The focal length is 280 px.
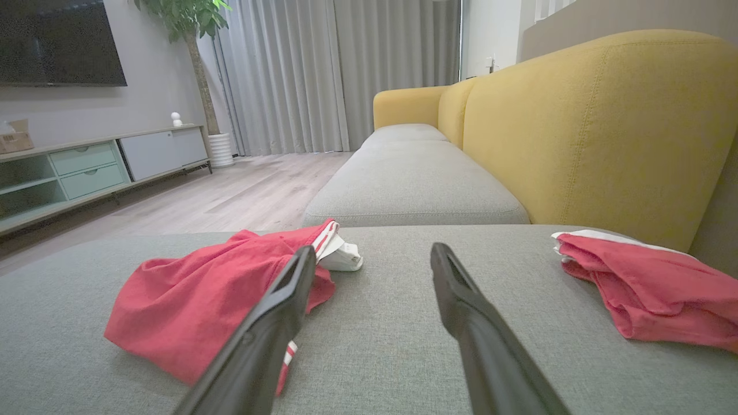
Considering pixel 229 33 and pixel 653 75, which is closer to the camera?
pixel 653 75

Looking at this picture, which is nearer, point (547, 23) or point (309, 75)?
point (547, 23)

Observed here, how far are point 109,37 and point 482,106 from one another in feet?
9.181

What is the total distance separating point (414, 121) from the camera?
8.646ft

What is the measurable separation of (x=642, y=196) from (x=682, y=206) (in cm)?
8.8

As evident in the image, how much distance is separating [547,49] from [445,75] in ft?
7.248

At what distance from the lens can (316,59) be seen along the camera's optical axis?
328.6 centimetres

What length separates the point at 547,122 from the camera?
23.93 inches

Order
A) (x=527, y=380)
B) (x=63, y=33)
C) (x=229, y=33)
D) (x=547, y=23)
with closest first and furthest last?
(x=527, y=380)
(x=547, y=23)
(x=63, y=33)
(x=229, y=33)

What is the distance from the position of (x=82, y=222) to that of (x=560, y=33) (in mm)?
2822

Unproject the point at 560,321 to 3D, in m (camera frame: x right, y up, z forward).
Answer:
(0.174, -0.083, 0.255)

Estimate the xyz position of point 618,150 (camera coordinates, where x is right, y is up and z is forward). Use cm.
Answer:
(45.2, 14.6, 50.2)

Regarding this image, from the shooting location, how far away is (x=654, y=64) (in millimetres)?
449

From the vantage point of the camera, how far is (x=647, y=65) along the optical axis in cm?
45.2

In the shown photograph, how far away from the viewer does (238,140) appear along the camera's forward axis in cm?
378.7

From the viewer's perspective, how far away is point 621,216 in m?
0.547

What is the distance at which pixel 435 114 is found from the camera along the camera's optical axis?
2.569 meters

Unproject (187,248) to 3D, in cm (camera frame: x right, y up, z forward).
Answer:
(-28.9, -2.9, 44.8)

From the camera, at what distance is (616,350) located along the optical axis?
0.223m

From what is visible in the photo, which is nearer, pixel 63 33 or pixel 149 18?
pixel 63 33

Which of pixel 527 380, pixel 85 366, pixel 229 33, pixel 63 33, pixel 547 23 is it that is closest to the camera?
pixel 527 380

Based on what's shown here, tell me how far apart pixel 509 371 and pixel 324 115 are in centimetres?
380.2

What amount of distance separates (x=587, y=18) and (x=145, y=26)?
334.1cm
